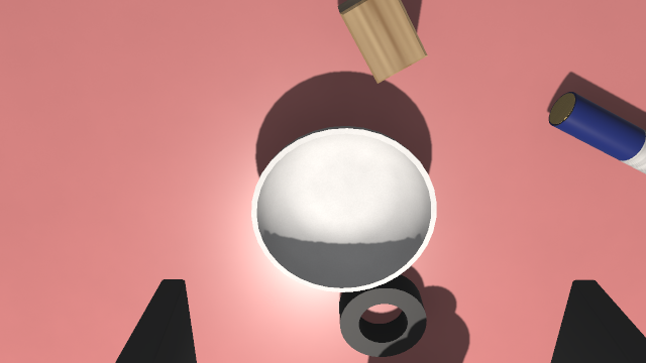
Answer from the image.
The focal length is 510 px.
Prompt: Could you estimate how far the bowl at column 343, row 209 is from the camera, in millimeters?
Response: 316 mm

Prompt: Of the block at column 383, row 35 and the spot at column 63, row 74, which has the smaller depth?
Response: the block at column 383, row 35

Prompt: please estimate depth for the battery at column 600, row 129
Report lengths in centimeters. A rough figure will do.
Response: 28 cm

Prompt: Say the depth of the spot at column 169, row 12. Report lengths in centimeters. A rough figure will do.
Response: 27 cm

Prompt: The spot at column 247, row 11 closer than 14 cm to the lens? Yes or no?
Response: no

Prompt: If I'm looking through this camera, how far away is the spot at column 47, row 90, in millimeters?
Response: 289 mm

